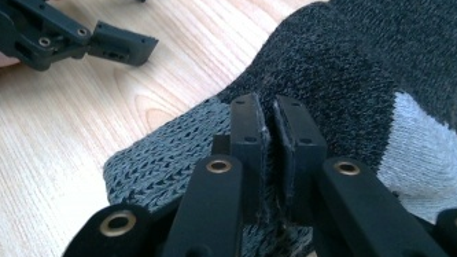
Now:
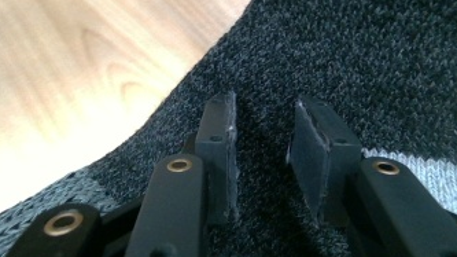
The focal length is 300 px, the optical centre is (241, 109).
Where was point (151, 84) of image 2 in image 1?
[168, 110]
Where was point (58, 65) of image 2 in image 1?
[96, 96]
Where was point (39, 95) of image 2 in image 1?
[83, 120]
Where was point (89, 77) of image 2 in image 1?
[121, 105]
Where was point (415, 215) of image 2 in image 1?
on the gripper
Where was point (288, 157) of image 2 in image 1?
hidden
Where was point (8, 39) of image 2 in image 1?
[56, 77]
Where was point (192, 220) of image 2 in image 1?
on the gripper
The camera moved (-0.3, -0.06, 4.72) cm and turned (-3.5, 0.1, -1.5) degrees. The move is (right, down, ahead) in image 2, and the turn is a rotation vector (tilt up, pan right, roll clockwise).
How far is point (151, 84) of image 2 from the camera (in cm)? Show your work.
In image 1: (168, 110)
Lens distortion: small
Without the rotation = (168, 110) rotated by (3.5, -0.1, 1.5) degrees = (168, 90)
Shift in x = 168 - 151 = 17 px
Pixels from centre = 168 - 241 = -73 px
Depth = (focal length · move right - pixels from centre · move ahead) / shift = (300 · (-0.3) - (-73) · 4.72) / 17 = (-90 - (-344.56)) / 17 = 254.56 / 17 = 15.0 cm
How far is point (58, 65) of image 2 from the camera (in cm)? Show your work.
In image 1: (96, 96)
Lens distortion: small
Without the rotation = (96, 96) rotated by (3.5, -0.1, 1.5) degrees = (95, 74)
Shift in x = 95 - 58 = 37 px
Pixels from centre = 95 - 241 = -146 px
Depth = (focal length · move right - pixels from centre · move ahead) / shift = (300 · (-0.3) - (-146) · 4.72) / 37 = (-90 - (-689.12)) / 37 = 599.12 / 37 = 16.2 cm
